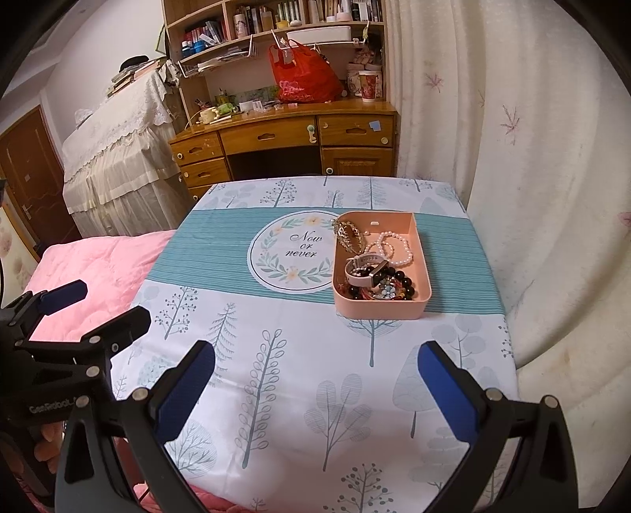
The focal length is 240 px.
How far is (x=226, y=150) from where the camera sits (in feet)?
3.474

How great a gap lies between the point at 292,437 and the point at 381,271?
24.6 cm

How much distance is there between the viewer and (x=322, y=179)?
1.874 ft

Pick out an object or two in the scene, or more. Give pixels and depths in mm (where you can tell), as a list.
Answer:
- gold chain (349,235)
- curtain (513,158)
- tablecloth (276,355): 296 mm
- white pearl bracelet (389,247)
- pale strap (361,270): 354 mm
- pink tray (424,272): 306 mm

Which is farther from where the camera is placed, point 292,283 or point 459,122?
point 459,122

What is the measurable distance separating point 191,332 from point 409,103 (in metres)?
0.931

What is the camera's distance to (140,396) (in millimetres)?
61

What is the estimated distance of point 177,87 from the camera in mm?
933

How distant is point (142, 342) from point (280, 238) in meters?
0.320

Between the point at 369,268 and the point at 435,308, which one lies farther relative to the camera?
the point at 369,268

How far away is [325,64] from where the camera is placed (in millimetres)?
849

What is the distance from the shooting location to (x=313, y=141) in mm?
990

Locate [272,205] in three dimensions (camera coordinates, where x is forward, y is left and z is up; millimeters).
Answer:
(520, 100, 149)

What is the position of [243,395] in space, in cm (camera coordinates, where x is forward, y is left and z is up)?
(26.3, 9.2, -15.4)

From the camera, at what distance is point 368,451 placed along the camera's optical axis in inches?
8.12

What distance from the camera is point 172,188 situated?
4.040 feet

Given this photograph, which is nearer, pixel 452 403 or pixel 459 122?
pixel 452 403

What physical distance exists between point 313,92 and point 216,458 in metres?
1.319
